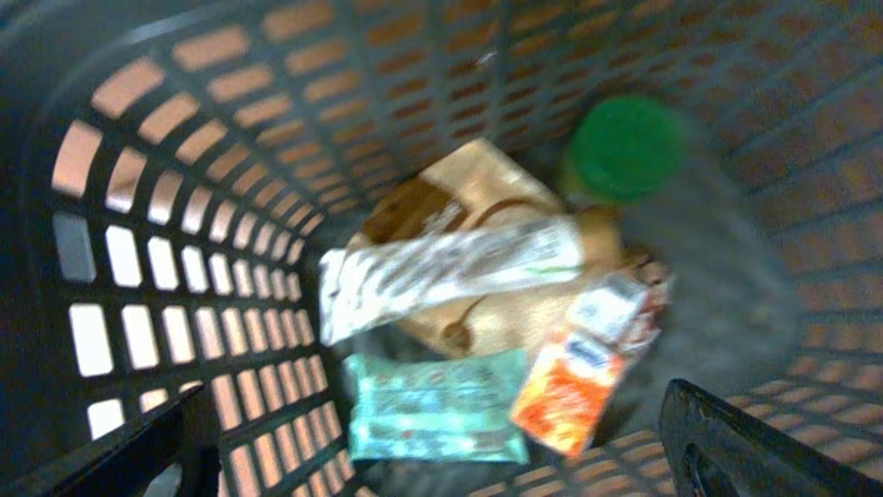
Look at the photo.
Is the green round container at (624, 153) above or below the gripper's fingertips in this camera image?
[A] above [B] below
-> [A]
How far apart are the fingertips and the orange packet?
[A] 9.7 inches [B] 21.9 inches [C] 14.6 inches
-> [A]
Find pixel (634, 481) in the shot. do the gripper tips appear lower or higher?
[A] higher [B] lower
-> [A]
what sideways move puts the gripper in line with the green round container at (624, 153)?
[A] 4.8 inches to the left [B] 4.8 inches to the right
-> [B]
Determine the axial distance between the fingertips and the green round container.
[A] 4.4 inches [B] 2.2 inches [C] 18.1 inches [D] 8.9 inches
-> [D]
